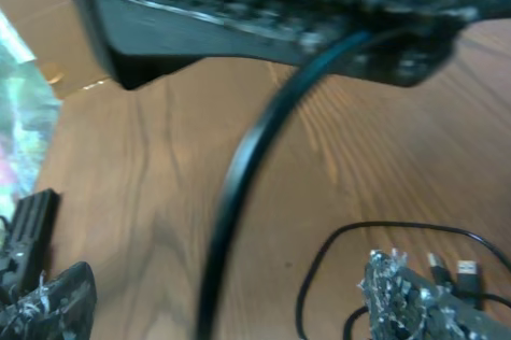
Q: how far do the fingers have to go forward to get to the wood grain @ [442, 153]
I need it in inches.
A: about 11.2 in
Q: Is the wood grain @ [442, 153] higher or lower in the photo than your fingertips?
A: higher
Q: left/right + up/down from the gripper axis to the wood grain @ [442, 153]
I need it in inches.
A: right by 9.5 in and down by 2.9 in
